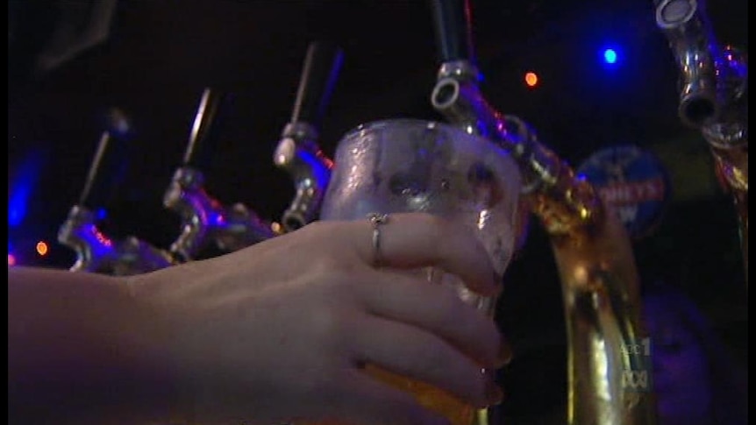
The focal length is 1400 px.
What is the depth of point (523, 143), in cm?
113.0
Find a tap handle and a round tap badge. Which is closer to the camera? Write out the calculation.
Tap handle: pixel (317, 82), depth ≈ 137.1 cm
Round tap badge: pixel (630, 186), depth ≈ 124.6 cm
Depths: 124.6 < 137.1
Closer: round tap badge
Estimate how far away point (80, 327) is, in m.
0.86
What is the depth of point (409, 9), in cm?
144.2
